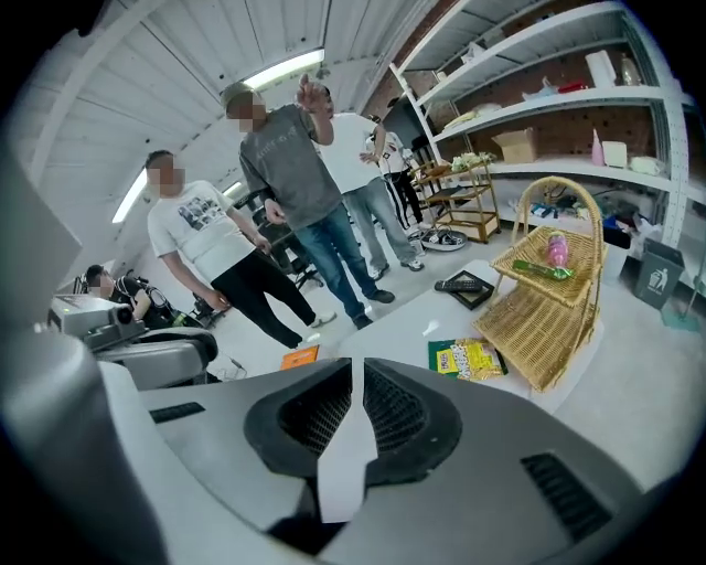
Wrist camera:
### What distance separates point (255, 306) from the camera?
Roughly 92.1 centimetres from the viewpoint.

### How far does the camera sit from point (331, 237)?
It's about 102.7 centimetres away.

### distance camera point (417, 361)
Its depth is about 38.7 centimetres.

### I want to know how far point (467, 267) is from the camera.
About 55.9 centimetres.

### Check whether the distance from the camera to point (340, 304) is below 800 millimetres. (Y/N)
N.

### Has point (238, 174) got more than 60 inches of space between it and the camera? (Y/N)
Y.

